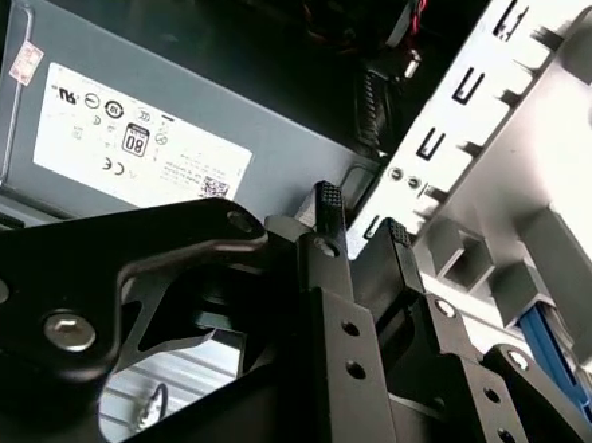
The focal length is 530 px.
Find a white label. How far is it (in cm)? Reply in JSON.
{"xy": [104, 140], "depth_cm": 20.1}
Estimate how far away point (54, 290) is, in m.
0.073
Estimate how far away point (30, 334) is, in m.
0.066
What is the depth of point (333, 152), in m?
0.200
